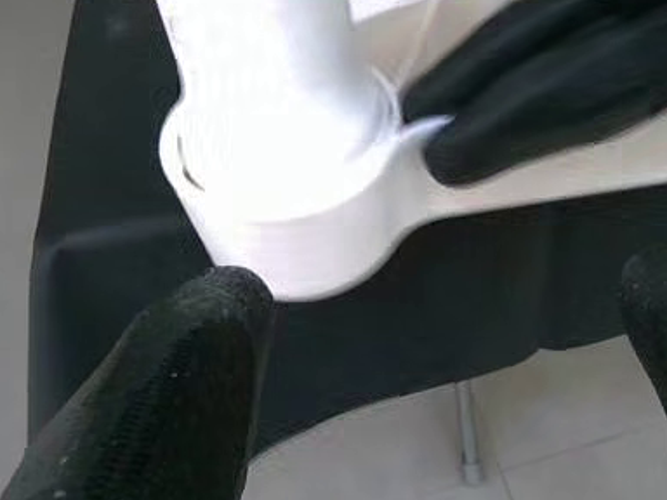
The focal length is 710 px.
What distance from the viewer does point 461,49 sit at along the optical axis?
0.163 m

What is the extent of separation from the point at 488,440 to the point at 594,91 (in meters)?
0.779

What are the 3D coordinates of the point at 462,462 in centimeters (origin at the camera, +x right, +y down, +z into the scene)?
(15.6, 25.5, 85.4)

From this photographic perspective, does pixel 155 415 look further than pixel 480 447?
No

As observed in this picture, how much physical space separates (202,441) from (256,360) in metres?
0.022

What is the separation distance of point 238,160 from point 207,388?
0.361 ft

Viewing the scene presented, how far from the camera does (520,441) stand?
85.5 cm

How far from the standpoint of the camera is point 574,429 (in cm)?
85.1

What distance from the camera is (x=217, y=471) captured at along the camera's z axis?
7.7 cm

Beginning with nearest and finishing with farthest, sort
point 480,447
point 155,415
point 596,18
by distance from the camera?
point 155,415 < point 596,18 < point 480,447

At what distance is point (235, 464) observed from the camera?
0.270ft

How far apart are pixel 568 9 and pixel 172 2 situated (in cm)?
8.9

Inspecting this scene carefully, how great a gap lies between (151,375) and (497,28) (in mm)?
117

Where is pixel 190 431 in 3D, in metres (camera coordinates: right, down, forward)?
(-0.014, 0.018, 0.072)

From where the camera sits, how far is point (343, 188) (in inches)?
7.00

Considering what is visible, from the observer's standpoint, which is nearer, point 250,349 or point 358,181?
point 250,349

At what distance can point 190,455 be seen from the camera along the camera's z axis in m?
0.071

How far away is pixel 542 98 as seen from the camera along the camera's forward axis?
0.484 feet

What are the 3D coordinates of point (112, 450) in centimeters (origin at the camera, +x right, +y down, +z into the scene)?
(-1.9, 1.7, 6.5)

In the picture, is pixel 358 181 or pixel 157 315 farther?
pixel 358 181

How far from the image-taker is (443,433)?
34.37 inches

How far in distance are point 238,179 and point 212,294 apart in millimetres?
97

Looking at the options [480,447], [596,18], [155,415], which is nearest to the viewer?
[155,415]
